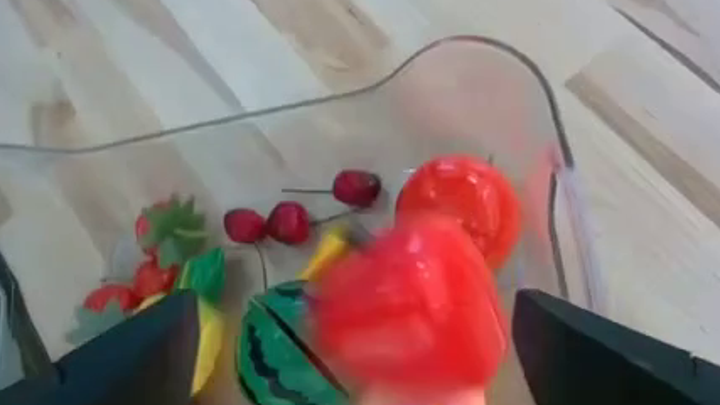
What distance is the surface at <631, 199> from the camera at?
It's roughly 26.1 cm from the lens.
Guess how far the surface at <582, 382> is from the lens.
Somewhere near 8.7 cm.
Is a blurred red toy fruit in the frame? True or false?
True
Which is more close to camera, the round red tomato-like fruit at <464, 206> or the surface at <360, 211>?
Looks like the round red tomato-like fruit at <464, 206>.
